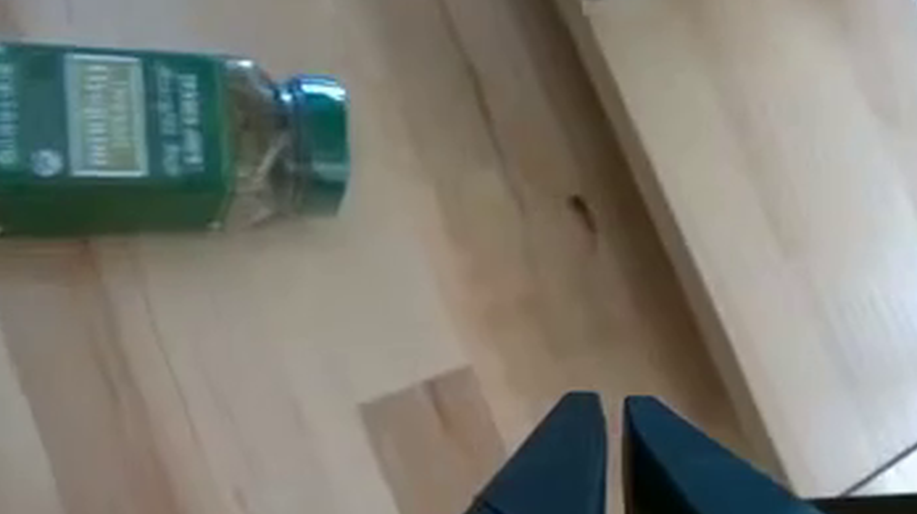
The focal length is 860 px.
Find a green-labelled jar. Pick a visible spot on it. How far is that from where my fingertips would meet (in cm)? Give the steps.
Where the fingertips would meet: pixel (618, 430), depth ≈ 10.9 cm
Green-labelled jar: pixel (88, 143), depth ≈ 22.2 cm
Ahead = object depth − fingertip depth = 22.2 − 10.9 = 11.3 cm
Right of the fingertips ≈ -12.7 cm
Down from the fingertips ≈ -5.5 cm
Straight-line distance = √(ahead² + right² + down²) = √(11.3² + (-12.7)² + (-5.5)²) = 17.9 cm
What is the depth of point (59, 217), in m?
0.23
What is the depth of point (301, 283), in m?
0.28
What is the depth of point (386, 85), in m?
0.32
